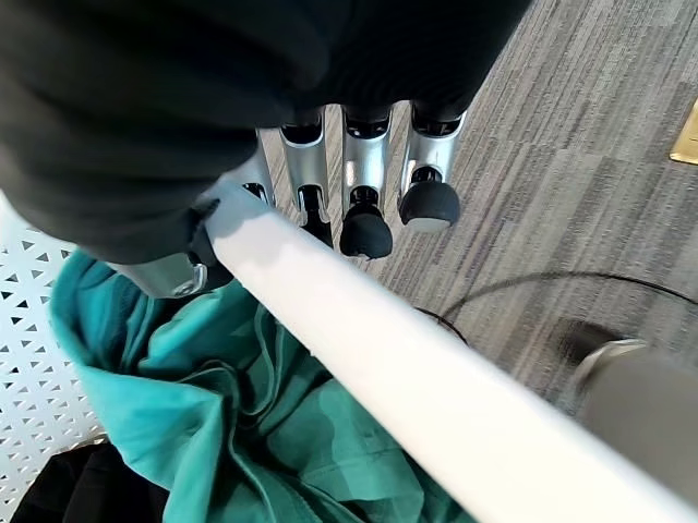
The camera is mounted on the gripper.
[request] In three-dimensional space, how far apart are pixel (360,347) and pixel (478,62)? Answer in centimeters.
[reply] 6.1 centimeters
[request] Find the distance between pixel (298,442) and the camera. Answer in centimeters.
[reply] 13.6 centimeters
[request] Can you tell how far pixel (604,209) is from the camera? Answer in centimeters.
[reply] 55.4 centimeters
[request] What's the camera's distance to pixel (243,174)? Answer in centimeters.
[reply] 10.1 centimeters
